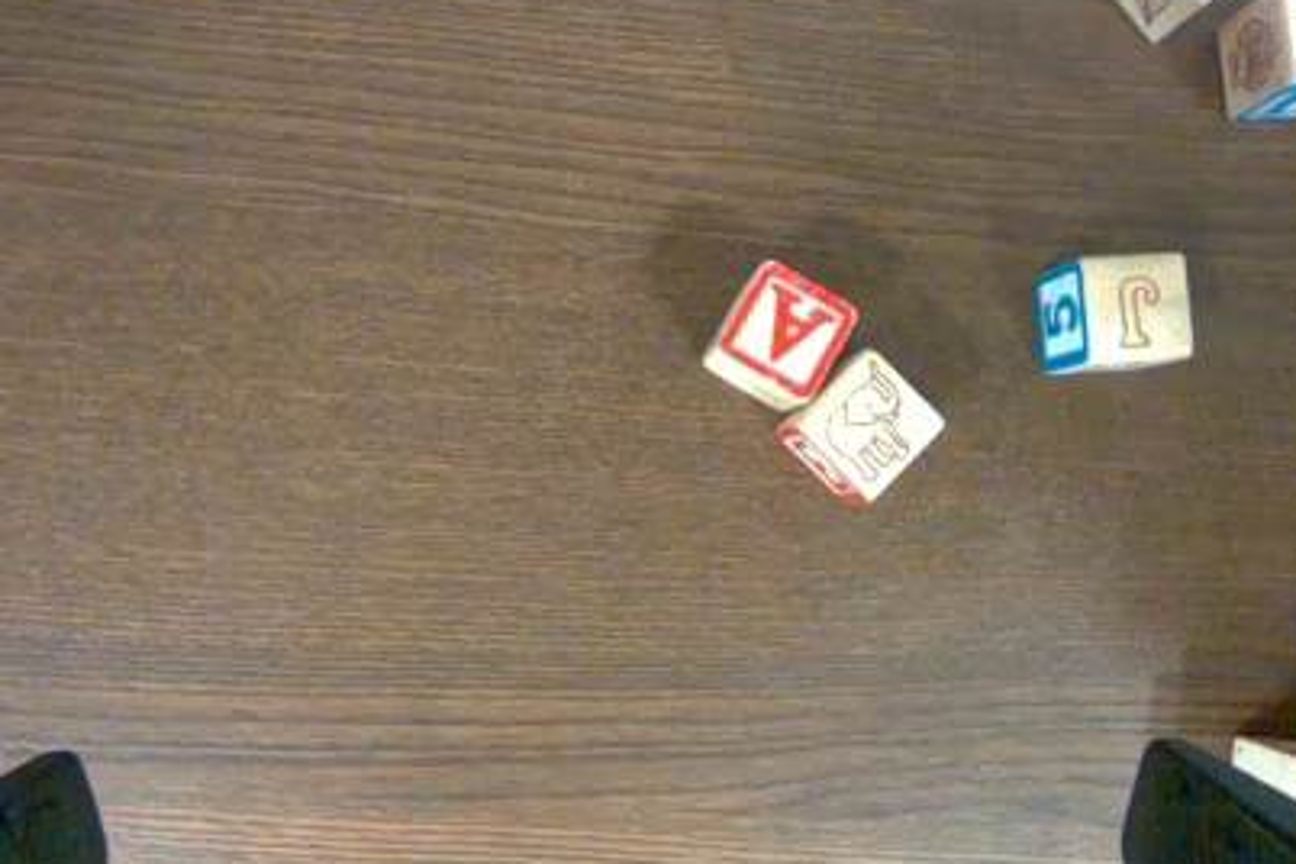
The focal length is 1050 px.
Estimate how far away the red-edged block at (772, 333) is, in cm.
29.0
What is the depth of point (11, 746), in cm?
29.5
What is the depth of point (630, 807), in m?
0.303
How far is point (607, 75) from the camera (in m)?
0.321
